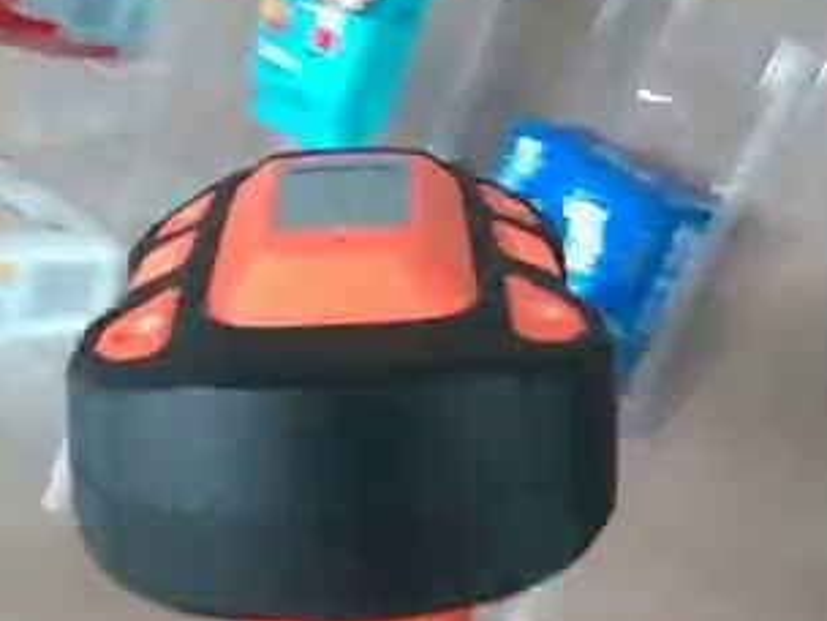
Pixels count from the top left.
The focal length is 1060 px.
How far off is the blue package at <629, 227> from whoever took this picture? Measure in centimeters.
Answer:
approximately 34.6cm
